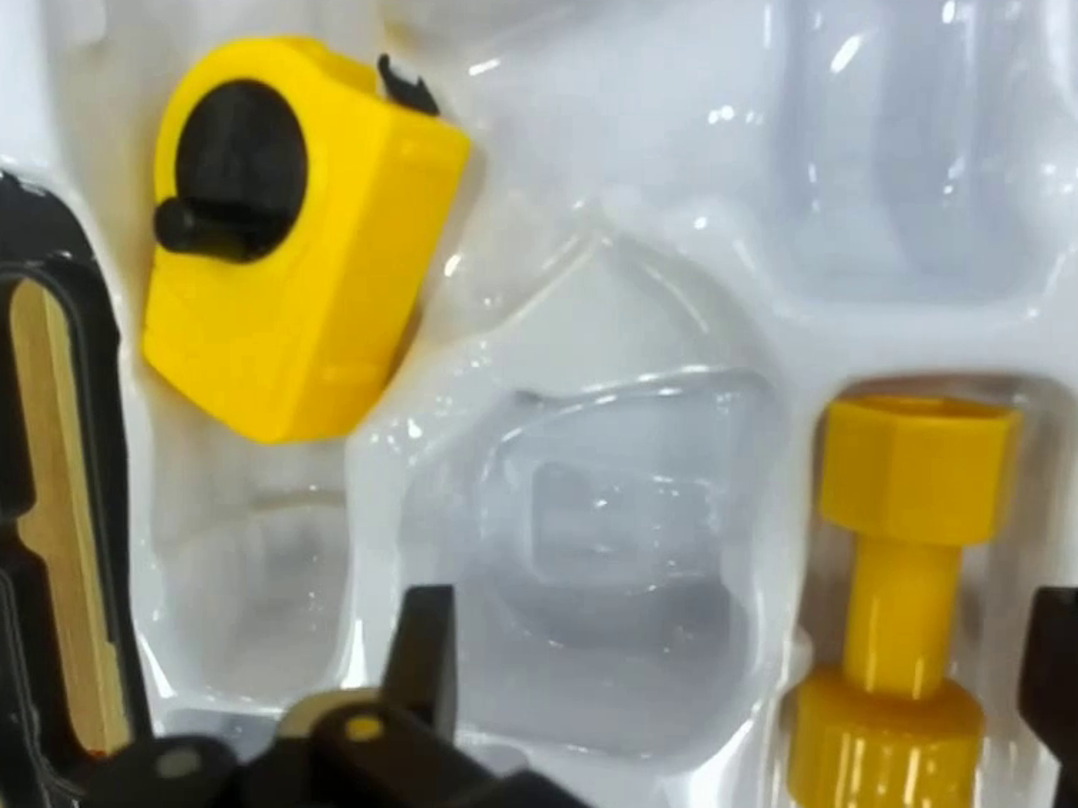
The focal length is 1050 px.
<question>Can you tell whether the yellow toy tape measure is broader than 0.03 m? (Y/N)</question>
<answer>Y</answer>
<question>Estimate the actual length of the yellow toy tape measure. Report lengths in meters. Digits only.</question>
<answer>0.063</answer>
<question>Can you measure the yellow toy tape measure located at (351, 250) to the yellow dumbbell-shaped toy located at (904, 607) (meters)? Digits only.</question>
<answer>0.100</answer>
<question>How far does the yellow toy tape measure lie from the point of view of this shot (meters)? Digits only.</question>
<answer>0.165</answer>
